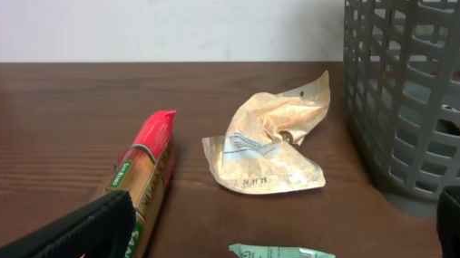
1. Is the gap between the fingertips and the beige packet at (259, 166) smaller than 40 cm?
yes
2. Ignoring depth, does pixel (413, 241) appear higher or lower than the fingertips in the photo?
lower
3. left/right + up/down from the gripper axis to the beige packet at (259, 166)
1.3 cm to the left, 11.6 cm down
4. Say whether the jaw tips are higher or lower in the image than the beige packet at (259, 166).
lower
